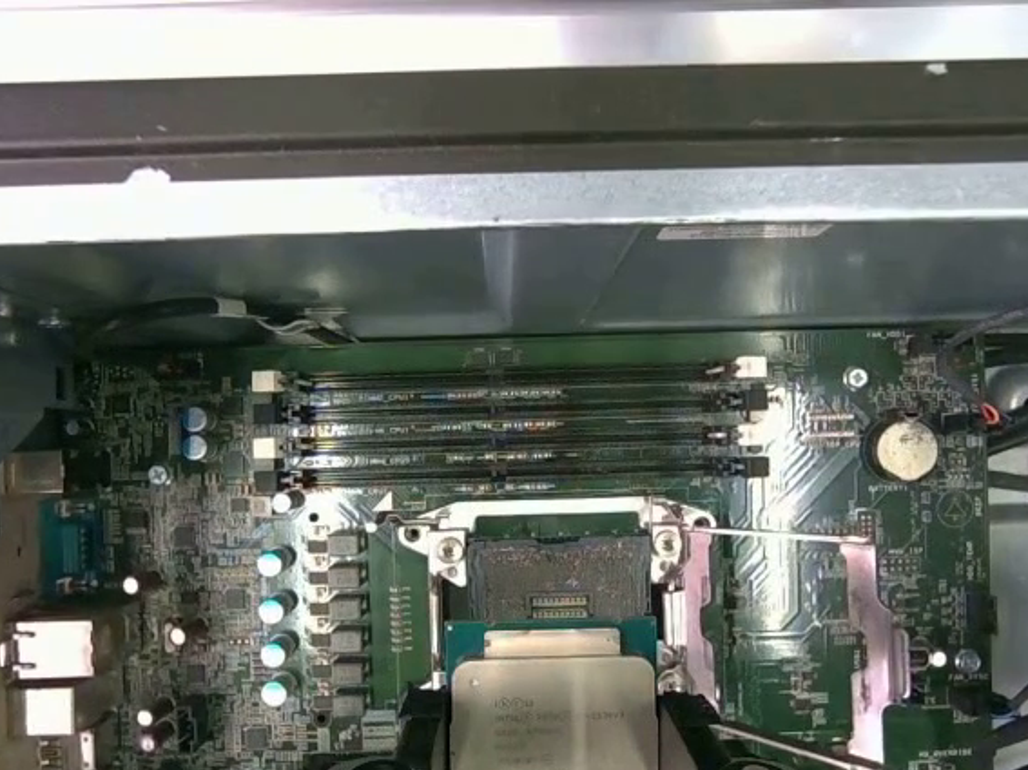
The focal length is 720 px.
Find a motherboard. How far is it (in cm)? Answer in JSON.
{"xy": [289, 515], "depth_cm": 23.7}
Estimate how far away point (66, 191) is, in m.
0.085
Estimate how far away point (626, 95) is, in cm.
8.4
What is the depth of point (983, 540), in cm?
23.7
